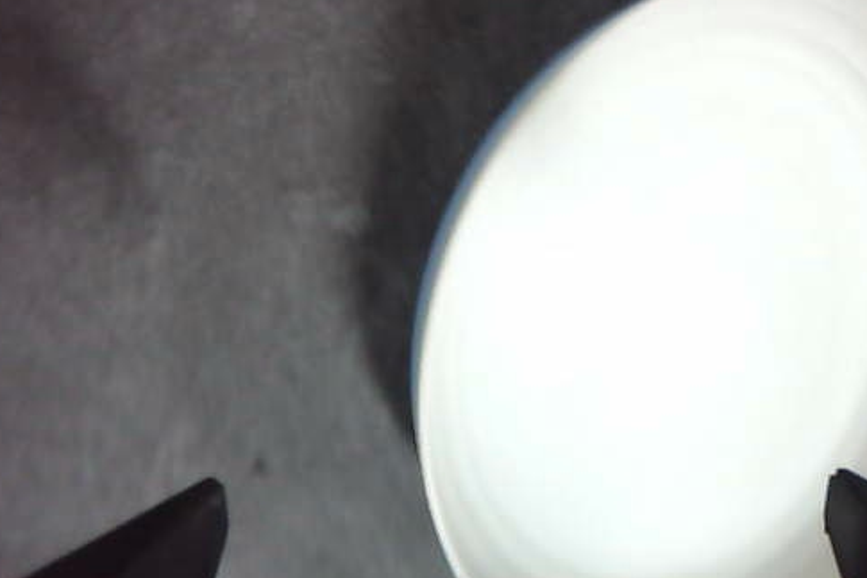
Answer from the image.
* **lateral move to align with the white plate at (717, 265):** right: 5.5 cm
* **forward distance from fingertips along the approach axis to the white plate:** 12.5 cm
